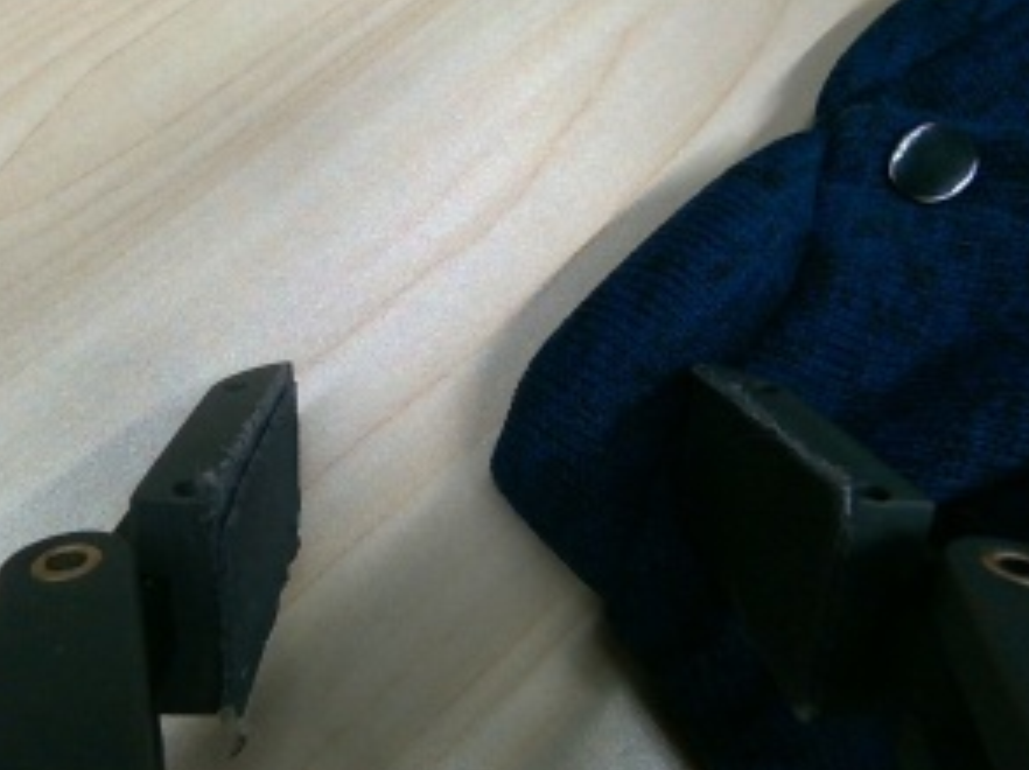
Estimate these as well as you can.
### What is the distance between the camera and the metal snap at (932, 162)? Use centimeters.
About 9.8 centimeters

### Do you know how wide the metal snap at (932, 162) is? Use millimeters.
About 10 millimeters

